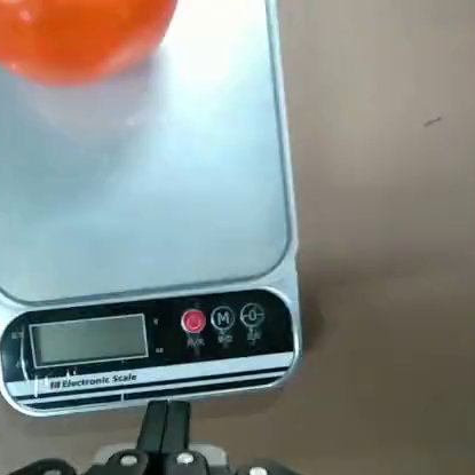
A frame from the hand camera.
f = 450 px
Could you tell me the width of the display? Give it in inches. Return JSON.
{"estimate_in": 0.8}
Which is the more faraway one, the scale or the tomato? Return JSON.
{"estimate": "scale"}
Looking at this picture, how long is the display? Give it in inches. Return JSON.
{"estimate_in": 2.1}
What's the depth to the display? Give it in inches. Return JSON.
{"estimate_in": 8.4}
